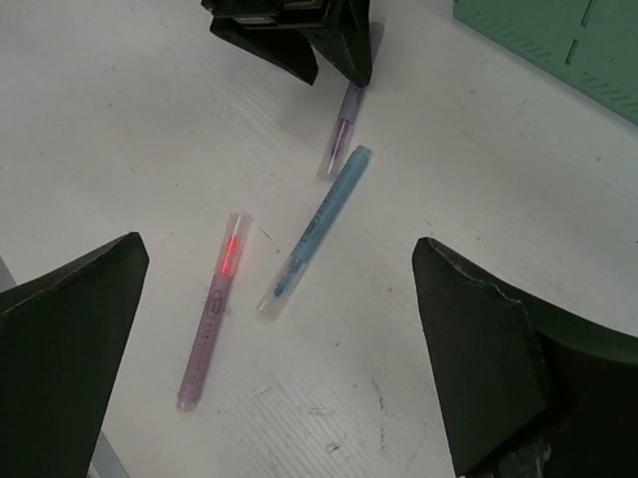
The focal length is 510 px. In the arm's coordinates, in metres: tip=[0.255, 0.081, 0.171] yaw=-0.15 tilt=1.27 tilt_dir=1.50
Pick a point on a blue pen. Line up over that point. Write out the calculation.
Blue pen: at (275, 300)
Where the gripper would land: (351, 319)
Gap right in the picture: about -0.046 m
Gap up in the picture: about 0.011 m
Picture right, in the arm's axes = (cos(yaw), sin(yaw)) = (cos(-0.15), sin(-0.15)) = (0.989, -0.149)
Picture up, in the arm's axes = (-sin(yaw), cos(yaw)) = (0.149, 0.989)
Move = gap right * picture right + gap up * picture up = -0.046 * (0.989, -0.149) + 0.011 * (0.149, 0.989) = (-0.044, 0.018) m
New position = tip + move = (0.255, 0.081) + (-0.044, 0.018) = (0.211, 0.099) m
Length of the move = sqrt((-0.044)^2 + 0.018^2) = 0.048 m
Already lined up (within 0.02 m)? 0.048 >= 0.02, so no
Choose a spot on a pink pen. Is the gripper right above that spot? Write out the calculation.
Pink pen: at (240, 220)
Where the gripper would land: (351, 319)
Gap right in the picture: about -0.070 m
Gap up in the picture: about 0.062 m
Picture right, in the arm's axes = (cos(yaw), sin(yaw)) = (cos(-0.15), sin(-0.15)) = (0.989, -0.149)
Picture up, in the arm's axes = (-sin(yaw), cos(yaw)) = (0.149, 0.989)
Move = gap right * picture right + gap up * picture up = -0.070 * (0.989, -0.149) + 0.062 * (0.149, 0.989) = (-0.060, 0.072) m
New position = tip + move = (0.255, 0.081) + (-0.060, 0.072) = (0.195, 0.153) m
Length of the move = sqrt((-0.060)^2 + 0.072^2) = 0.094 m
Lined up (within 0.02 m)? 0.094 >= 0.02, so no
